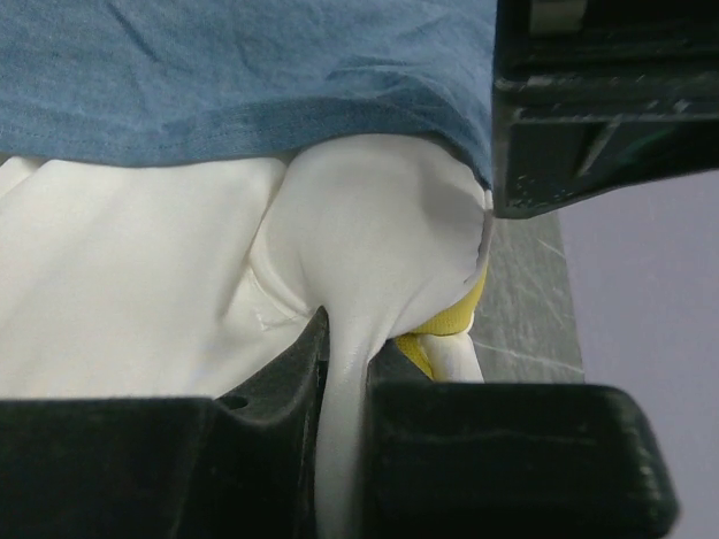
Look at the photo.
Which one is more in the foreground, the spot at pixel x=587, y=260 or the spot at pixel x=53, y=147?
the spot at pixel x=53, y=147
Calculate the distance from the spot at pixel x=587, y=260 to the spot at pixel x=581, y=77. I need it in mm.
556 millimeters
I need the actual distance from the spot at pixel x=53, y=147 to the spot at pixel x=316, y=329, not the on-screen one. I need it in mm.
128 millimeters
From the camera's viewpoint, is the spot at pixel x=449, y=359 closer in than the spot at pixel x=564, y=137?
nope
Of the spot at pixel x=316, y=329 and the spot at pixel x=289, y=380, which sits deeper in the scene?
the spot at pixel x=316, y=329
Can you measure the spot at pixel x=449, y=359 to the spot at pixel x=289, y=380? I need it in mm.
76 millimeters
